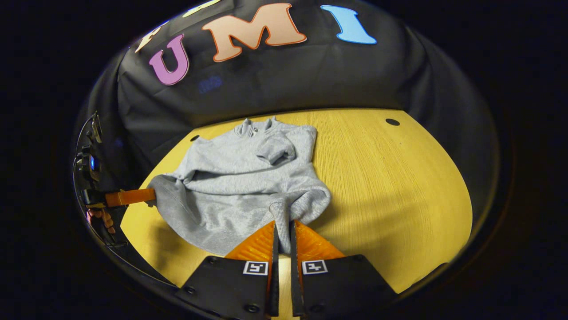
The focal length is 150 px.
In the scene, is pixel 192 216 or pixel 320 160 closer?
pixel 192 216

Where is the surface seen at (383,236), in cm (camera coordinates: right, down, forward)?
(15.1, 12.5, 14.9)

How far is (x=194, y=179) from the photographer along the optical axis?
29.9 centimetres

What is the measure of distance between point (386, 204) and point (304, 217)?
159mm

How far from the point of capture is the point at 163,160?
47.8 cm

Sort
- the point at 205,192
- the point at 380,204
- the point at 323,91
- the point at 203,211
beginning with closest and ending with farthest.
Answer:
the point at 380,204 < the point at 203,211 < the point at 205,192 < the point at 323,91

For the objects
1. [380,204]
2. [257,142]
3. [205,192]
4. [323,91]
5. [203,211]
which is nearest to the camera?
[380,204]

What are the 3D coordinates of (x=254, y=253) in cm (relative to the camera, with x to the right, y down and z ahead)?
(-2.0, 7.1, 7.9)

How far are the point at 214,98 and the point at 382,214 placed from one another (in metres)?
0.709

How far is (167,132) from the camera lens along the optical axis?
55.8 cm

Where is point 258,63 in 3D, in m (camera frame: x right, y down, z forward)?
(-0.096, -0.425, 0.397)

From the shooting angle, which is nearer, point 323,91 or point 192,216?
point 192,216

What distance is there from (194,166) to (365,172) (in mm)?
377

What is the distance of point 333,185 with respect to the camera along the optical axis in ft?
0.803

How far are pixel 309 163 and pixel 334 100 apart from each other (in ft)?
1.244

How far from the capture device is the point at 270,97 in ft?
1.646

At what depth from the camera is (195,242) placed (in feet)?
0.527

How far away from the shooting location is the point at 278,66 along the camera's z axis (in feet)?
1.335

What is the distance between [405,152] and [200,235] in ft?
1.598

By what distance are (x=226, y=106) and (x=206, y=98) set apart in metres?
0.114

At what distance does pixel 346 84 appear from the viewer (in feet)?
1.389

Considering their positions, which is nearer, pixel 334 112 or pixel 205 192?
pixel 205 192

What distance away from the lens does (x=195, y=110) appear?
1.804 ft
